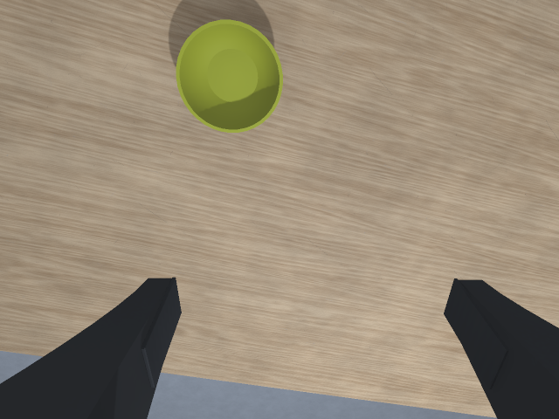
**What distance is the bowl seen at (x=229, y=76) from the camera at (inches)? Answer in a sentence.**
The camera is separated from the bowl seen at (x=229, y=76) by 12.3 inches.

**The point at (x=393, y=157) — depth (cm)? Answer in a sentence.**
The point at (x=393, y=157) appears at a camera distance of 35.9 centimetres.

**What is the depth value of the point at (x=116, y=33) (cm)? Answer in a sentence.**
The distance from the camera to the point at (x=116, y=33) is 29.5 centimetres.

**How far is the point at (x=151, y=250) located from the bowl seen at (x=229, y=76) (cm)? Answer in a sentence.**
The actual distance between the point at (x=151, y=250) and the bowl seen at (x=229, y=76) is close to 22.3 centimetres.

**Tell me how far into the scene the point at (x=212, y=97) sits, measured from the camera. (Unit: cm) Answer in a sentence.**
The point at (x=212, y=97) lies at roughly 31.7 centimetres from the camera.

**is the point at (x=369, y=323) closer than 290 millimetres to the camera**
no

